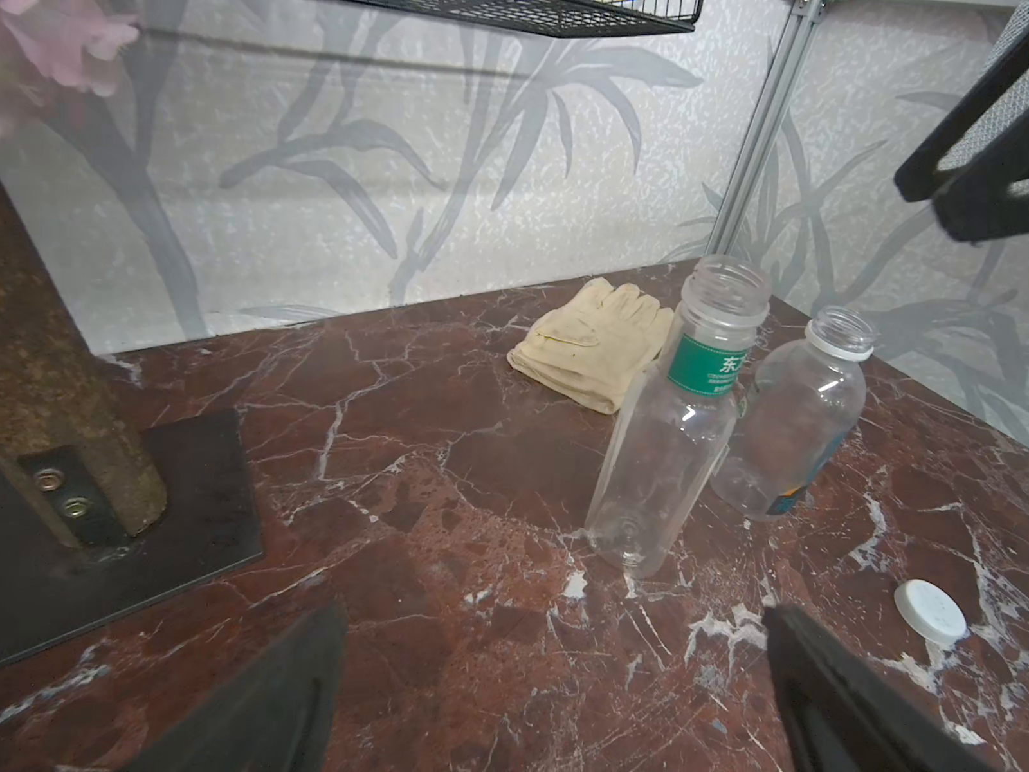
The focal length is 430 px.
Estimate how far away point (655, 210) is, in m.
0.71
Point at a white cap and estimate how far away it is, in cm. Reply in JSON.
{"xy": [929, 609], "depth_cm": 31.0}
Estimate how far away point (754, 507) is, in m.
0.35
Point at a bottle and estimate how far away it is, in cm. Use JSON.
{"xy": [676, 419], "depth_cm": 22.9}
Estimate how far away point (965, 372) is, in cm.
58.9
